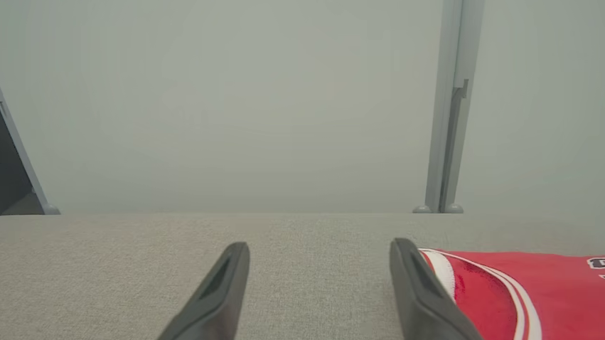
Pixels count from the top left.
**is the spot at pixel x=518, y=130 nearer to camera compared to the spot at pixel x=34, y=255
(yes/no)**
no

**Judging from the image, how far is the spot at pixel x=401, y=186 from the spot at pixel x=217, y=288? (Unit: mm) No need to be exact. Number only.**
726

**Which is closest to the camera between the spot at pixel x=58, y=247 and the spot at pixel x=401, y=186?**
spot at pixel x=58, y=247

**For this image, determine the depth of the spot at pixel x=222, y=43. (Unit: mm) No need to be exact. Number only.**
730

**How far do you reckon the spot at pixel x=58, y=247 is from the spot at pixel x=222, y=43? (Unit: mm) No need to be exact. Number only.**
473

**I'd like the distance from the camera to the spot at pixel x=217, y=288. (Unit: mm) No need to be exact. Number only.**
87

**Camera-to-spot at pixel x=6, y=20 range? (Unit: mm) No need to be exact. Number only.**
772

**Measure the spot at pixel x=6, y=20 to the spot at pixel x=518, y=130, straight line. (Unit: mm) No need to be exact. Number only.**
1076

